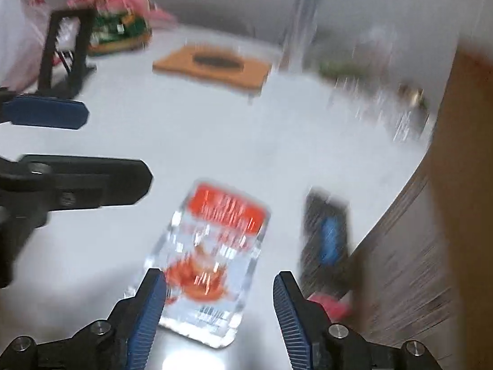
- Exceeds 4 centimetres in width: the silver-and-orange foil snack packet?
- yes
- Depth reading at the silver-and-orange foil snack packet?
- about 18.4 centimetres
- Not the pixel distance, the real one: how far is the silver-and-orange foil snack packet at [212, 260] from the blue label at [327, 243]?
- about 9.2 centimetres
- Work out how far the blue label is from the camera's viewpoint.
- about 20.2 centimetres
